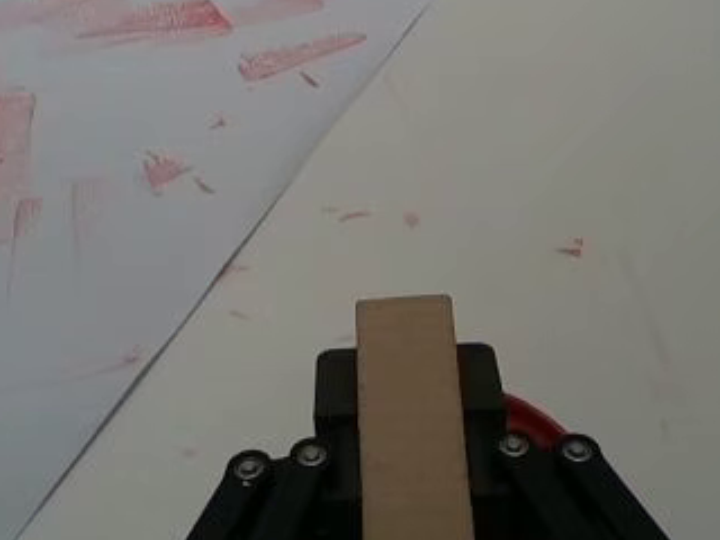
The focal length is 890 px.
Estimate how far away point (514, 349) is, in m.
0.217
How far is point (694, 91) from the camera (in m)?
0.290
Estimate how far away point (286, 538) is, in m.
0.126
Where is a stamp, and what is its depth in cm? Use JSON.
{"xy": [408, 426], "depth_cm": 14.4}
